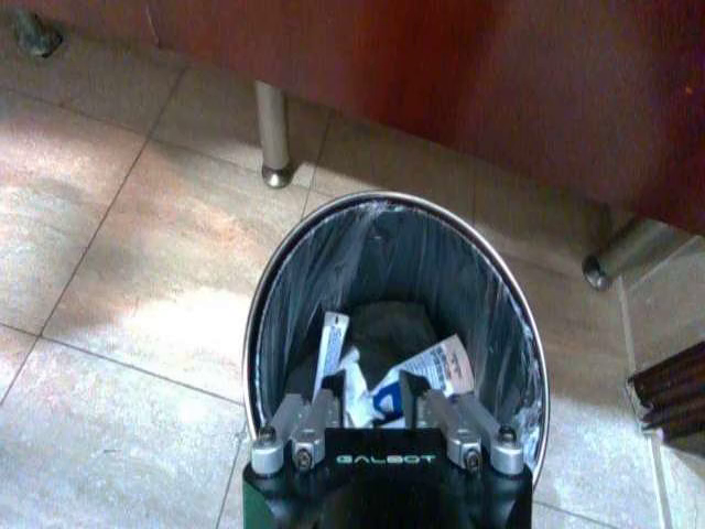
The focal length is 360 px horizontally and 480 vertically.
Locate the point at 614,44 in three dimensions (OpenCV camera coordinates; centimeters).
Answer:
(24.7, -16.3, 34.3)

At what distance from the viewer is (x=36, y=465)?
0.430 meters

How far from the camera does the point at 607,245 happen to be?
60.7cm

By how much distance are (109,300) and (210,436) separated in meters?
0.216

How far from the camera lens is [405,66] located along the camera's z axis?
398mm

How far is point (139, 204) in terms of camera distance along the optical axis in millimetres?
576

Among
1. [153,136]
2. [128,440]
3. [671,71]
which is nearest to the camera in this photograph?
[671,71]

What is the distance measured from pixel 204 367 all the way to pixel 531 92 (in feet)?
1.581

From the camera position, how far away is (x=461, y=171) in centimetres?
69.0

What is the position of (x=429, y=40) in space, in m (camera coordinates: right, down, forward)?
(0.076, -0.181, 0.375)

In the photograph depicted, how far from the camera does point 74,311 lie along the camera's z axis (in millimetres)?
502

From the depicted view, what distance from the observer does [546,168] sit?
0.447 metres

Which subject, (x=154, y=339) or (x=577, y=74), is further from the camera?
(x=154, y=339)

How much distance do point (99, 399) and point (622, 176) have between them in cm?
69.0

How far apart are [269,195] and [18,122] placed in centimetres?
43.0

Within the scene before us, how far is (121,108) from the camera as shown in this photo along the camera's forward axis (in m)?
0.641
